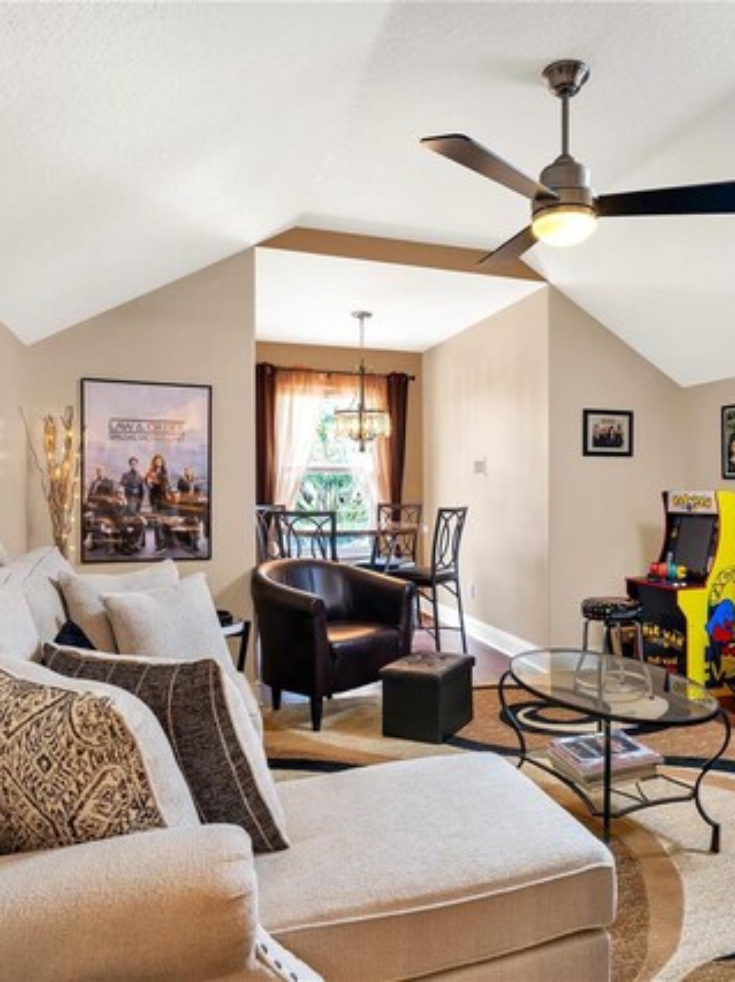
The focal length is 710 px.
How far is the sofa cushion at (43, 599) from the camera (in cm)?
215.0
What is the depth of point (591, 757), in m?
2.49
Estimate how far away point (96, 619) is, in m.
2.24
